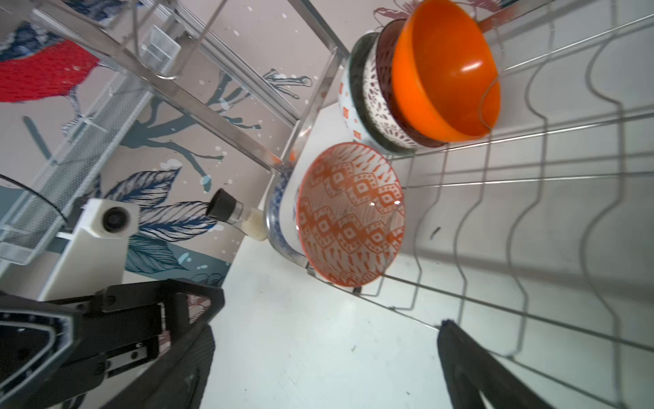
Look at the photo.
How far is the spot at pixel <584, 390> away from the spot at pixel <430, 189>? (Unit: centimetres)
18.4cm.

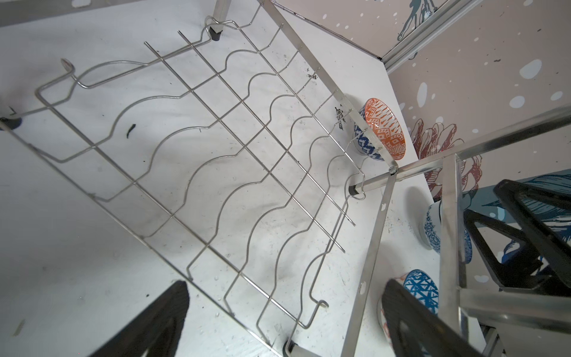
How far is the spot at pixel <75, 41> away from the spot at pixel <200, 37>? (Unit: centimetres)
12.5cm.

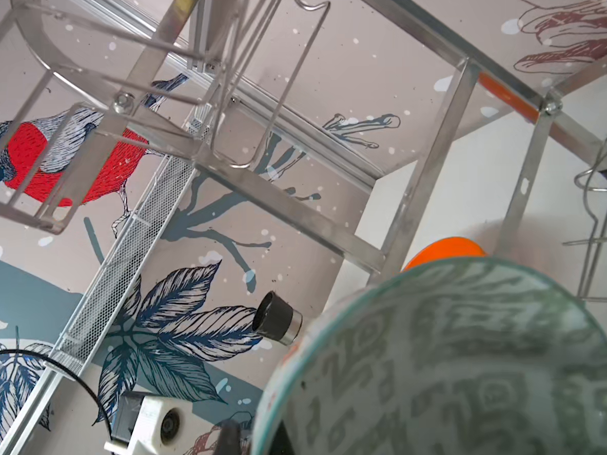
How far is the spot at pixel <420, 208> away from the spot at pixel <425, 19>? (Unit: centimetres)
12.6cm.

